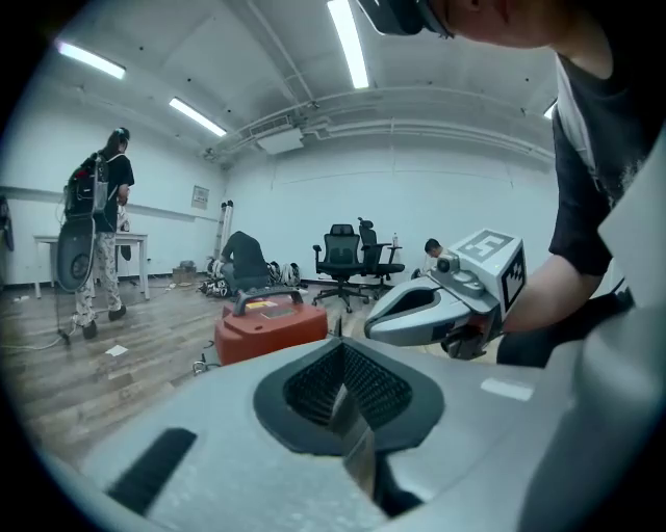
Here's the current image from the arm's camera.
How far back from the lens is the spot at pixel (242, 345)?
It's 0.20 m away.

Given the spot at pixel (386, 191) and the spot at pixel (222, 162), return the one farther from the camera.
The more distant is the spot at pixel (222, 162).

For the log: distance between the spot at pixel (222, 162) and the spot at pixel (383, 286)?
roughly 5.16 m

What's the distance to the spot at pixel (383, 286) from the camera position?
Its depth is about 2.39 m.

